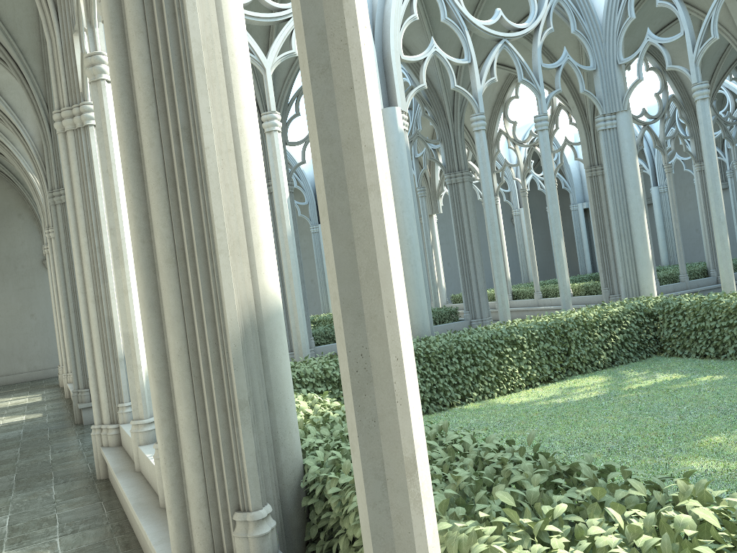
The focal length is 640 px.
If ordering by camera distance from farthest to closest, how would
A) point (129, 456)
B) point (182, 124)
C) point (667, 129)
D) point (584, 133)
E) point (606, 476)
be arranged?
point (667, 129) > point (584, 133) > point (129, 456) > point (182, 124) > point (606, 476)

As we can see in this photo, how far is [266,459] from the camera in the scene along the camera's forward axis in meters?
2.89

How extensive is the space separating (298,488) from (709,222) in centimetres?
1954

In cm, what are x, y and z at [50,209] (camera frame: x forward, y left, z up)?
(1516, 756, 160)

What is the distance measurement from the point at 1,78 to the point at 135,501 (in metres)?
12.6

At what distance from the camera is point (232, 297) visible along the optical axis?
2.79m

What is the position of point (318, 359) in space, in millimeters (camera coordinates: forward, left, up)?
(7674, 601, -999)

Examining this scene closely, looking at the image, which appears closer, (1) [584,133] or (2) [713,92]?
(1) [584,133]

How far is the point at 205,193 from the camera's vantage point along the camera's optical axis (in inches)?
110

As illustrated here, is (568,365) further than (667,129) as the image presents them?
No

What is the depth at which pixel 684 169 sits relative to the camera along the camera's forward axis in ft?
79.5

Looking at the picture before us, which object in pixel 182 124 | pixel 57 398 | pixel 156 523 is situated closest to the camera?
pixel 182 124

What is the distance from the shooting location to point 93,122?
6.90 meters

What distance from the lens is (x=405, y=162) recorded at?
8.70 metres

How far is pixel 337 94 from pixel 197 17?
1.60 m

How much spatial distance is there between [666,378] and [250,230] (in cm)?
662

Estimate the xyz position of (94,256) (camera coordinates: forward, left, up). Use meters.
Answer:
(6.93, 2.97, 0.21)

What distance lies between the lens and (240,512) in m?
2.78

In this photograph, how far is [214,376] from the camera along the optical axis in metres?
2.80

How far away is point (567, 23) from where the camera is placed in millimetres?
11287

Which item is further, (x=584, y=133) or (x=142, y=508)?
(x=584, y=133)

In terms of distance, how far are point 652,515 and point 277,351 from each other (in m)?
1.81

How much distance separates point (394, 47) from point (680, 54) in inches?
523
